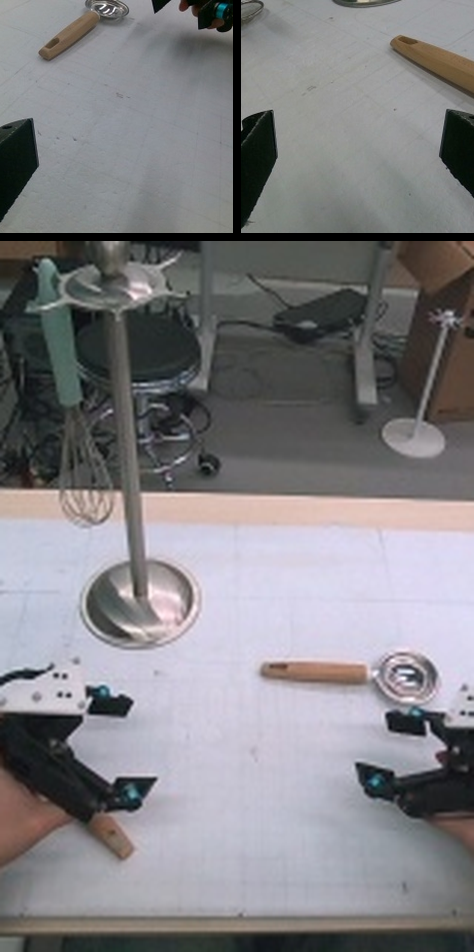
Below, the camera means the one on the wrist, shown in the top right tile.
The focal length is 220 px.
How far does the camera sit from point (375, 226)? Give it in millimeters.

127 millimeters.

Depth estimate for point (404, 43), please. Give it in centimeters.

21.7 centimeters.

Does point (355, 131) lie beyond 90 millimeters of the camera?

Yes.

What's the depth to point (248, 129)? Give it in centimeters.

7.6 centimeters.

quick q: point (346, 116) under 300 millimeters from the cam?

Yes.

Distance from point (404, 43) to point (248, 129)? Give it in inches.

7.1 inches.

